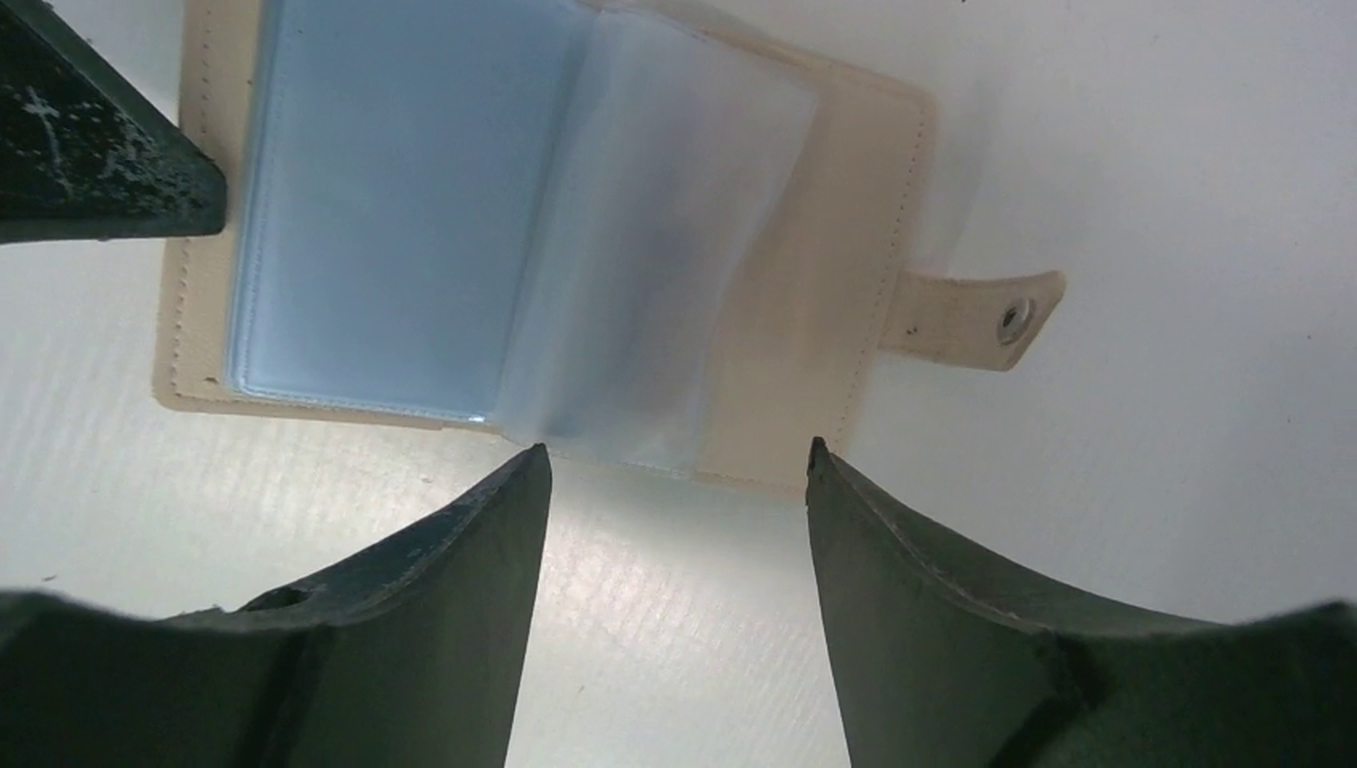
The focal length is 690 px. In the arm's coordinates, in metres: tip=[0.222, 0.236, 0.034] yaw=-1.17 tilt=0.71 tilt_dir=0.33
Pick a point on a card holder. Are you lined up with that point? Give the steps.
Card holder: at (840, 240)
Where the gripper would land if it went straight down: (671, 431)
Offset right in the picture ≈ 0.043 m
Offset up in the picture ≈ 0.047 m
Picture right, in the arm's axes = (cos(yaw), sin(yaw)) = (cos(-1.17), sin(-1.17)) = (0.390, -0.921)
Picture up, in the arm's axes = (-sin(yaw), cos(yaw)) = (0.921, 0.390)
Move = offset right * picture right + offset up * picture up = 0.043 * (0.390, -0.921) + 0.047 * (0.921, 0.390) = (0.060, -0.021) m
Goal = tip + move = (0.222, 0.236) + (0.060, -0.021) = (0.282, 0.215) m
Length of the move = sqrt(0.060^2 + (-0.021)^2) = 0.064 m
Lined up (within 0.02 m)? 0.064 >= 0.02, so no
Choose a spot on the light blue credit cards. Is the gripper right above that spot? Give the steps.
Light blue credit cards: at (384, 208)
Where the gripper would land if it went straight down: (671, 431)
Offset right in the picture ≈ -0.061 m
Offset up in the picture ≈ 0.053 m
Picture right, in the arm's axes = (cos(yaw), sin(yaw)) = (cos(-1.17), sin(-1.17)) = (0.390, -0.921)
Picture up, in the arm's axes = (-sin(yaw), cos(yaw)) = (0.921, 0.390)
Move = offset right * picture right + offset up * picture up = -0.061 * (0.390, -0.921) + 0.053 * (0.921, 0.390) = (0.025, 0.077) m
Goal = tip + move = (0.222, 0.236) + (0.025, 0.077) = (0.247, 0.313) m
Length of the move = sqrt(0.025^2 + 0.077^2) = 0.081 m
Lined up (within 0.02 m)? 0.081 >= 0.02, so no
